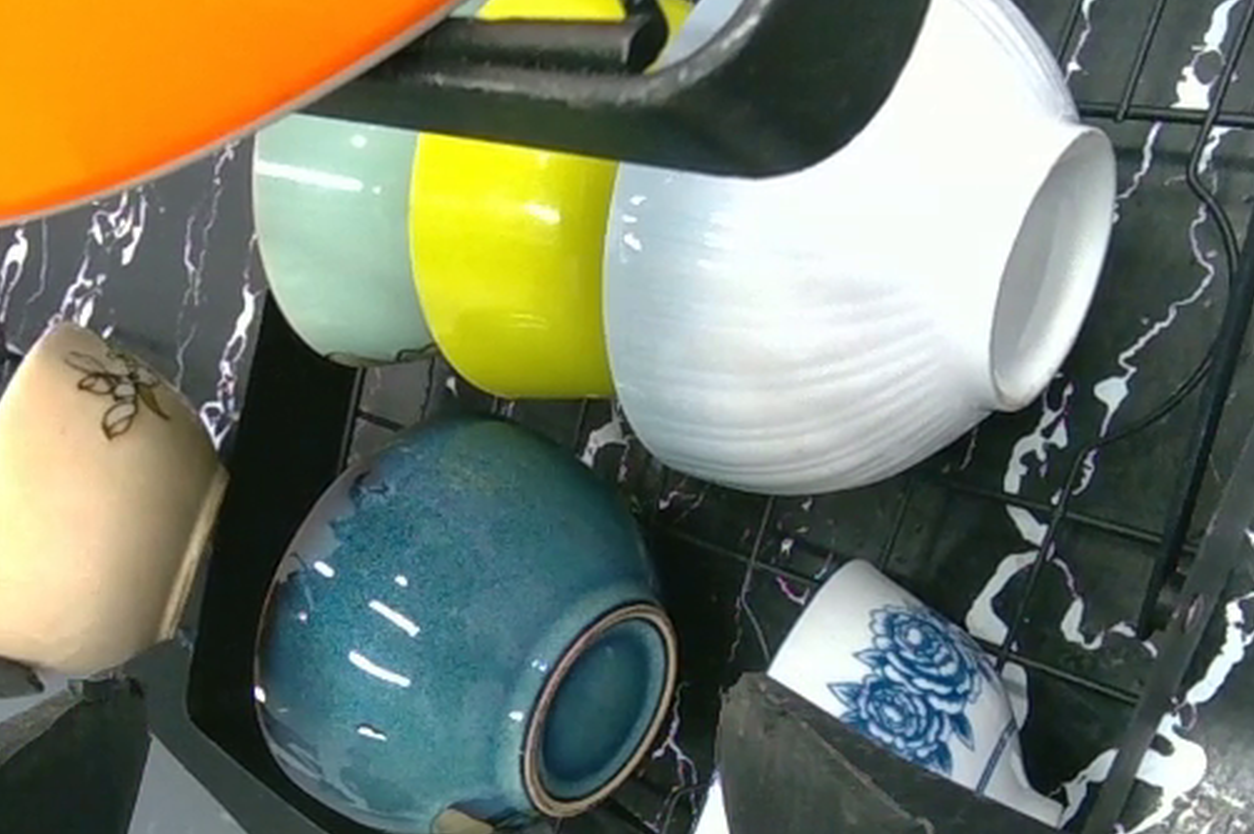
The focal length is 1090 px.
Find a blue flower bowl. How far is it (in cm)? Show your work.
Position in the image: (468, 642)
Endpoints: (258, 697), (652, 570)
Size in the image = sqrt((652 - 258)**2 + (697 - 570)**2) = 414 px
Actual size ~ 10.5 cm
Distance from the camera = focal length * actual size / size in the image = 1090 * 10.5 / 414 = 27.6 cm
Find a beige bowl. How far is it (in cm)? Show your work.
Position in the image: (93, 485)
Endpoints: (32, 663), (141, 360)
Size in the image = sqrt((141 - 32)**2 + (663 - 360)**2) = 322 px
Actual size ~ 9.6 cm
Distance from the camera = focal length * actual size / size in the image = 1090 * 9.6 / 322 = 32.5 cm
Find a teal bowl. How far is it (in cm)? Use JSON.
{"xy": [328, 166], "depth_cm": 27.7}
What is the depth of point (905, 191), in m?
0.187
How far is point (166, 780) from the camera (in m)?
0.534
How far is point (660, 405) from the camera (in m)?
0.223
